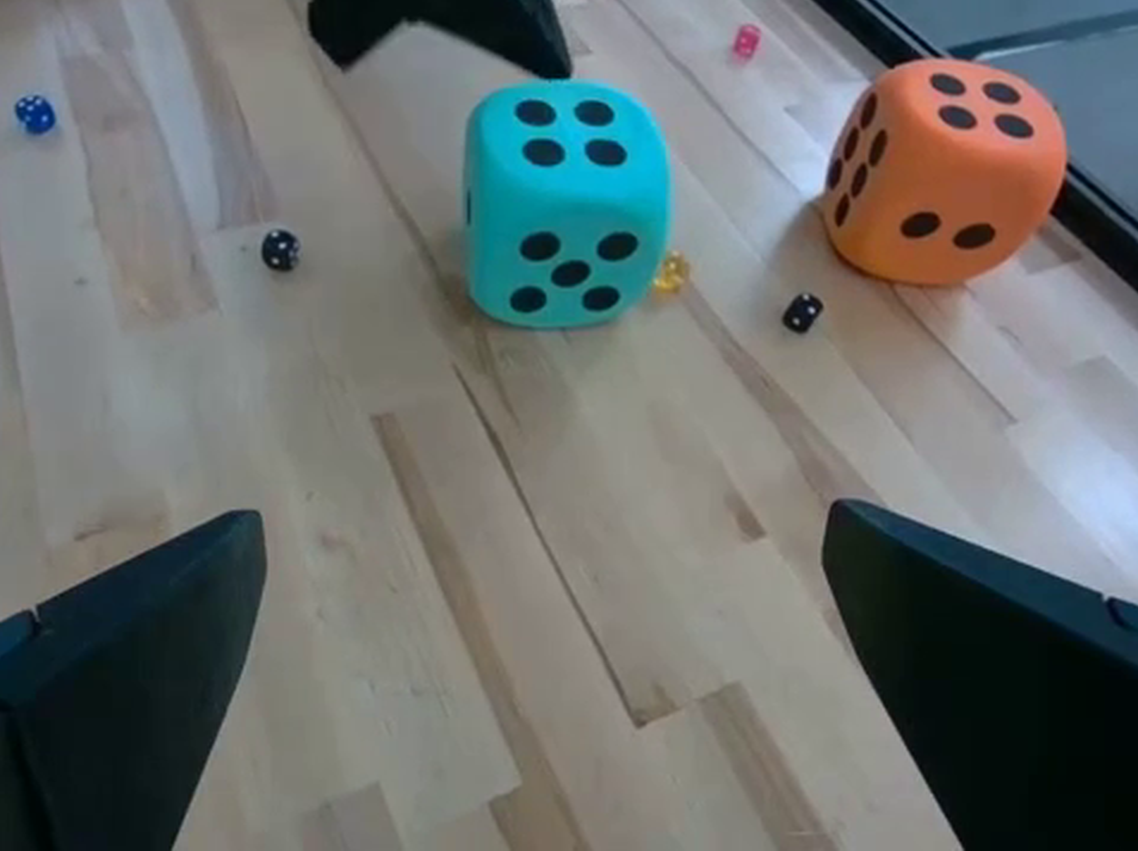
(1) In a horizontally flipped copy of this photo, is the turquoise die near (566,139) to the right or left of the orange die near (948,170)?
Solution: right
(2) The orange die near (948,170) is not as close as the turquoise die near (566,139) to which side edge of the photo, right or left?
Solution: left
